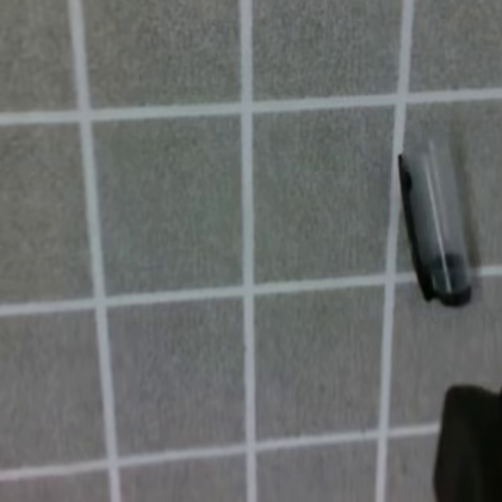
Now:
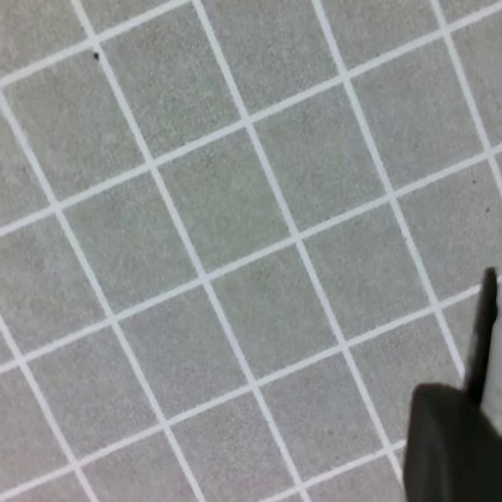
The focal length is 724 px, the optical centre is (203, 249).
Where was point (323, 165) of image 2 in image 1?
[488, 2]
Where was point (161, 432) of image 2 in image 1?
[91, 313]
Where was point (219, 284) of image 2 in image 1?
[268, 124]
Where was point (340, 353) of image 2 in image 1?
[381, 284]
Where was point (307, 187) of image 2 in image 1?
[451, 27]
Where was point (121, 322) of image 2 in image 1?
[98, 125]
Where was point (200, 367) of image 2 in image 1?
[188, 238]
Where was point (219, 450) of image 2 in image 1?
[164, 364]
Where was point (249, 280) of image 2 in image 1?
[311, 135]
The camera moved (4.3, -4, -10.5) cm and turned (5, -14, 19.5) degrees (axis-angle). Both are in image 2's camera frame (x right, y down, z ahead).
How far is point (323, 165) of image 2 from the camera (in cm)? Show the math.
In image 1: (488, 2)
Lens distortion: small
Without the rotation = (488, 2) rotated by (-5, 14, -19.5) degrees = (597, -74)
Parallax in x = 597 - 323 = 274 px
Pixels from centre = 597 - 203 = 394 px
Depth = (focal length · move right - pixels from centre · move ahead) / parallax = (724 · 4.3 - 394 · (-10.5)) / 274 = (3113.2 - (-4137)) / 274 = 7250.2 / 274 = 26.5 cm
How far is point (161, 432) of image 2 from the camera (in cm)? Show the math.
In image 1: (91, 313)
Lens distortion: small
Without the rotation = (91, 313) rotated by (-5, 14, -19.5) degrees = (304, 380)
Parallax in x = 304 - 161 = 143 px
Pixels from centre = 304 - 203 = 101 px
Depth = (focal length · move right - pixels from centre · move ahead) / parallax = (724 · 4.3 - 101 · (-10.5)) / 143 = (3113.2 - (-1060.5)) / 143 = 4173.7 / 143 = 29.2 cm
